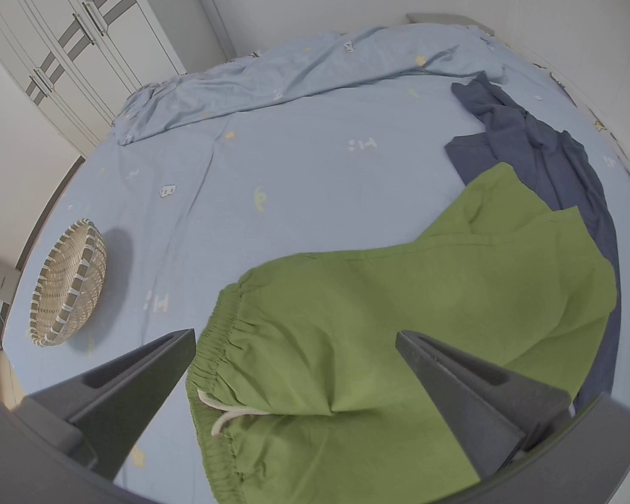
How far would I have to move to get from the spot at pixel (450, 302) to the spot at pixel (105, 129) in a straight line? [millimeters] About 2088 millimeters.
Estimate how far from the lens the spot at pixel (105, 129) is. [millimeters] About 1035 millimeters.
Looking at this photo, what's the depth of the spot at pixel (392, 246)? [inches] About 10.4 inches.
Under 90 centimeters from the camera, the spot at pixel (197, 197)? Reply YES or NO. YES.
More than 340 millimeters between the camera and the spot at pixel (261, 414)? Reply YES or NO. NO.
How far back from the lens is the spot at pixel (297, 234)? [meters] About 0.299 meters.
